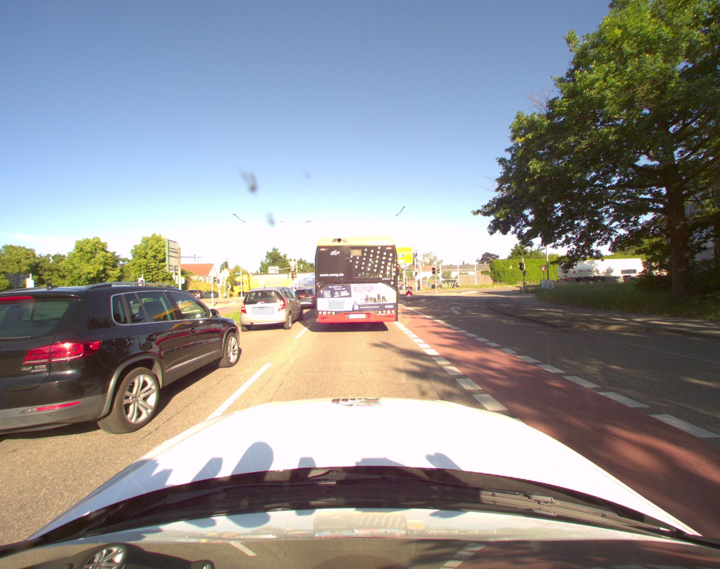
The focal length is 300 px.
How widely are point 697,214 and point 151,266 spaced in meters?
66.5

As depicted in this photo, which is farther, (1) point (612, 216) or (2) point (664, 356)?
(1) point (612, 216)

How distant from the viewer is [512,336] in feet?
28.5

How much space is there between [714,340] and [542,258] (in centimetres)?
6855

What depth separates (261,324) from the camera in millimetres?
10553

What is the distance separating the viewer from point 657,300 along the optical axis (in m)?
11.7

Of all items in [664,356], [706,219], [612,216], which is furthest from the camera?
[706,219]

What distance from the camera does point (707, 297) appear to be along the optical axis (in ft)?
38.6

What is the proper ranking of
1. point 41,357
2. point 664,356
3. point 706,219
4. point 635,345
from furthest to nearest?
point 706,219, point 635,345, point 664,356, point 41,357

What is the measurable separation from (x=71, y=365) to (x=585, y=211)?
16.9 meters

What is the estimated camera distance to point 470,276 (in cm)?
6567

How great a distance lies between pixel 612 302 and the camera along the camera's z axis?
13345mm

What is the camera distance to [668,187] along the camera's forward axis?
1165 centimetres

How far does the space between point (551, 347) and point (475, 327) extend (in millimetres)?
3135

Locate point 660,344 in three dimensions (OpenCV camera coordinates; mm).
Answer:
(6936, 1372, 7133)

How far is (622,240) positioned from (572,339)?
40.0 feet

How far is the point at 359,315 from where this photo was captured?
9.31 metres

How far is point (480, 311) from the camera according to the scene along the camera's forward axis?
16.2 m

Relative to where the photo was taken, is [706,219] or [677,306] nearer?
[677,306]

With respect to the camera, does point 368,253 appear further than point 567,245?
No

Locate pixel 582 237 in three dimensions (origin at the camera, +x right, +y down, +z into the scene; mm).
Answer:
(12997, -2722, 17883)

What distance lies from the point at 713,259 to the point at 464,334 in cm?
1179

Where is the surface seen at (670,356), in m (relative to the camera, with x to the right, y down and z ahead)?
(6.35, 1.44, 6.32)
